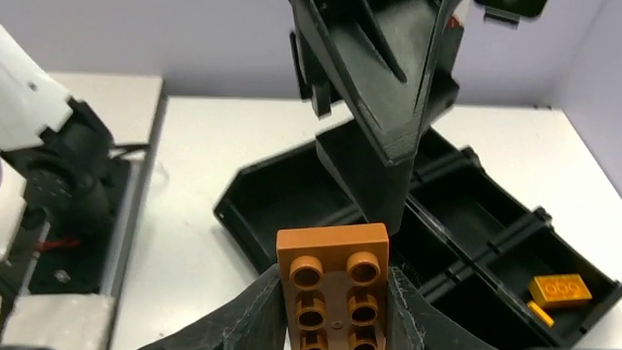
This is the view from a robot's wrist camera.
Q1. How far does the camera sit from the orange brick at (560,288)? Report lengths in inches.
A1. I'd estimate 20.0 inches.

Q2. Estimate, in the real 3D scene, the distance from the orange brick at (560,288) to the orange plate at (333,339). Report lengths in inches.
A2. I get 17.7 inches.

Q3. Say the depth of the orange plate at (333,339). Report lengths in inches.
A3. About 5.6 inches from the camera.

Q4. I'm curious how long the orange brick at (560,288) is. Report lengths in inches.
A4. 2.8 inches, roughly.

